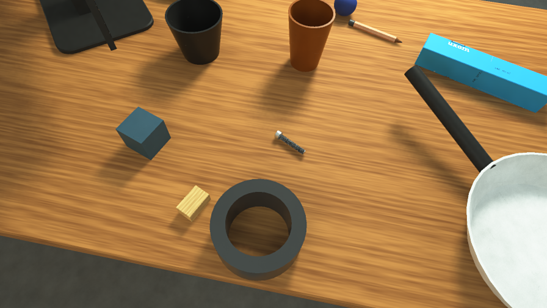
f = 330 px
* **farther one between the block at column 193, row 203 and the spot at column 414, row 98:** The spot at column 414, row 98
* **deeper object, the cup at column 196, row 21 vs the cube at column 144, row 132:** The cup
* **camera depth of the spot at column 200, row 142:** 0.483 meters
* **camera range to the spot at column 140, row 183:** 0.448 meters
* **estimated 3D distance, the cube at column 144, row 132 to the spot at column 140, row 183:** 0.070 meters
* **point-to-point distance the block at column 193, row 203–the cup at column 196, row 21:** 0.324 meters
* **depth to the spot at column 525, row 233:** 0.426 meters
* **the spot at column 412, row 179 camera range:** 0.465 meters
